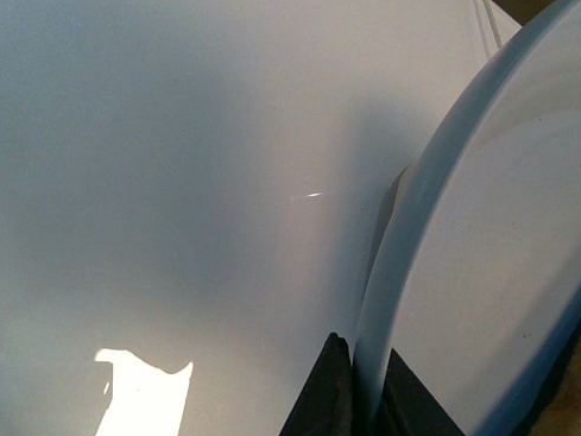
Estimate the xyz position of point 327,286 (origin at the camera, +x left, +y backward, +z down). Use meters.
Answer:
(-0.033, -0.423, 0.062)

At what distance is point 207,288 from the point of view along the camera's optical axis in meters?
0.36

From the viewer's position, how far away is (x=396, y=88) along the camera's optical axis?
1.605 ft

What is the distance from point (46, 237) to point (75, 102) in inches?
3.66

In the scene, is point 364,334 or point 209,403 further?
point 209,403

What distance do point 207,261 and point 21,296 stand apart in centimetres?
12.5

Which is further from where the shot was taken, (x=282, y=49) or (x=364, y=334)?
(x=282, y=49)

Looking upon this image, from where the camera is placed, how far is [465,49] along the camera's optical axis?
55.5 cm

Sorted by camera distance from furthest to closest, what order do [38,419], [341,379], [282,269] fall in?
[282,269], [38,419], [341,379]

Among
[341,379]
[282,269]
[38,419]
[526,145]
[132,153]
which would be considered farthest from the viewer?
[282,269]

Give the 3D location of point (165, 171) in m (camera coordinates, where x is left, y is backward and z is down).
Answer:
(0.092, -0.359, -0.034)

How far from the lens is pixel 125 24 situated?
35.6 centimetres

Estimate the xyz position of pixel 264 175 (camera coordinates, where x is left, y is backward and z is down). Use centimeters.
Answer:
(2.1, -40.2, -3.5)

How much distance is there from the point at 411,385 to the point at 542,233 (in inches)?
3.02

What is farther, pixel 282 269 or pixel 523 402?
pixel 282 269

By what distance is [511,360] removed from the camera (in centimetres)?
13.0

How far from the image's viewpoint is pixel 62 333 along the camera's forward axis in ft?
1.01

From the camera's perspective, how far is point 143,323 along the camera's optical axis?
33.7 cm

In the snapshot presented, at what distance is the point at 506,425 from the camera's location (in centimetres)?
13.0

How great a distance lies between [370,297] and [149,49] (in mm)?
333

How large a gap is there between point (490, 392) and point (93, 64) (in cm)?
32.6

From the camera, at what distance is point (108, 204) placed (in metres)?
0.33

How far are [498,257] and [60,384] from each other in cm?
29.0
